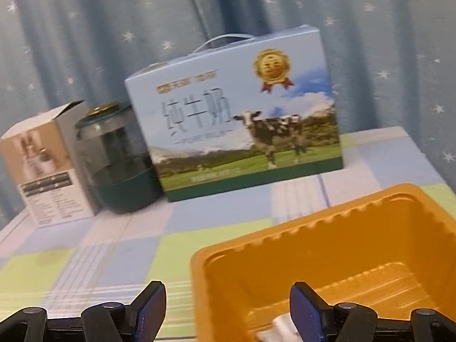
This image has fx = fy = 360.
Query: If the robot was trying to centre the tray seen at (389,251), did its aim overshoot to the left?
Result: yes
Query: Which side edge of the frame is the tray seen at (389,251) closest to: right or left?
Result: right
